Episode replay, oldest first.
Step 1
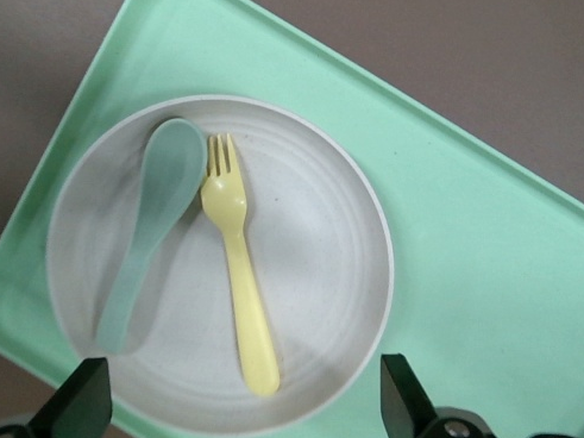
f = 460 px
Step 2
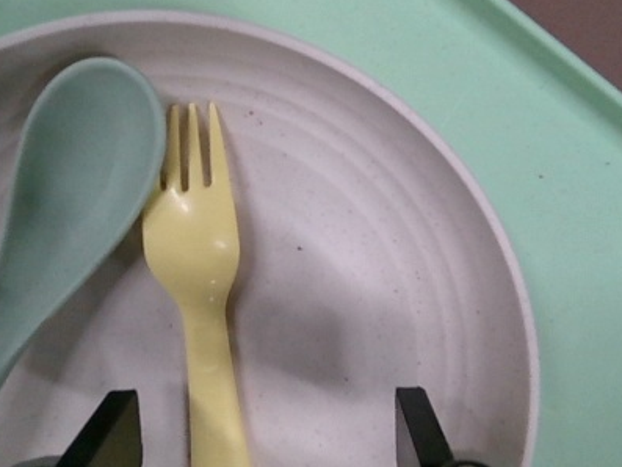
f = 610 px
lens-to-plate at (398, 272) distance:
18 cm
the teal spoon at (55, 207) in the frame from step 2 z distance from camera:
16 cm
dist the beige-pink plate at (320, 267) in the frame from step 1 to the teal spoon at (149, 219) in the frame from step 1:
10 cm
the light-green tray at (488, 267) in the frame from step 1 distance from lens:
28 cm
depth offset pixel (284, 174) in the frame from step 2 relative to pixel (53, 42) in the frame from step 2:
3 cm
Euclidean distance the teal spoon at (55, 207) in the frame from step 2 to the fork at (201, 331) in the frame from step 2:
5 cm
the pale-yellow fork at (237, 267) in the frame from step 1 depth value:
27 cm
